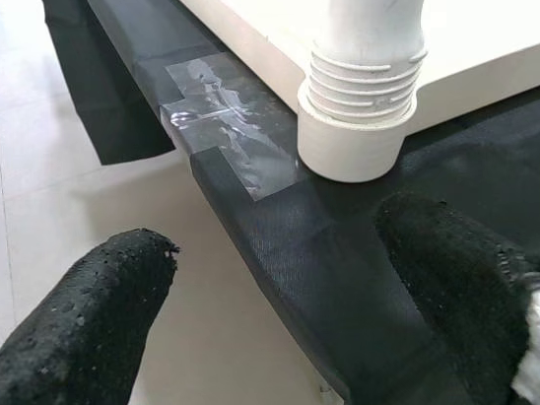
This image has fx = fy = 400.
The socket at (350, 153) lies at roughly 0.184 meters from the camera.
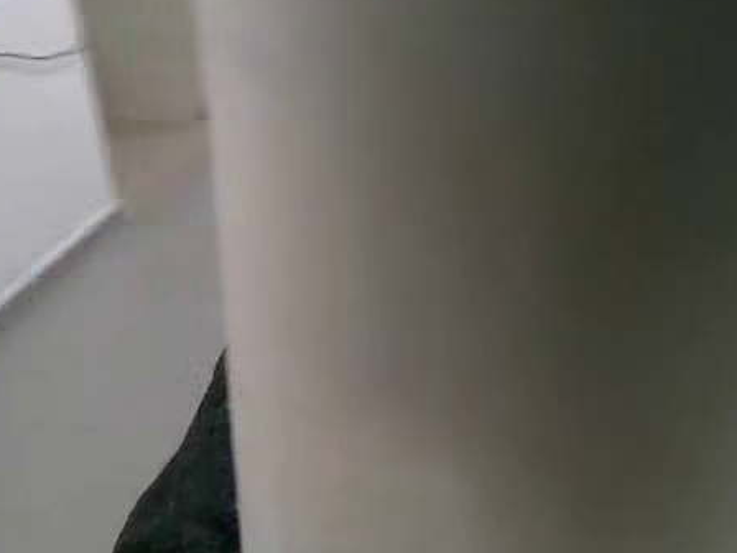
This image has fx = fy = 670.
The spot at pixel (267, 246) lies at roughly 0.056 meters from the camera.
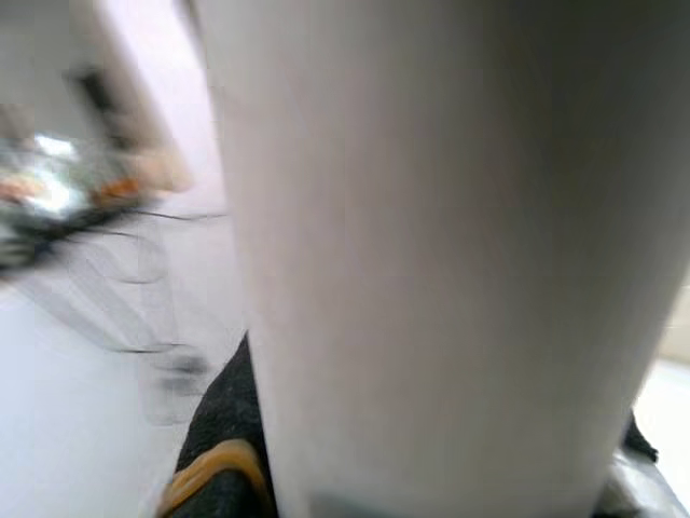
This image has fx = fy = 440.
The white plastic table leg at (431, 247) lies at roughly 0.060 meters from the camera.
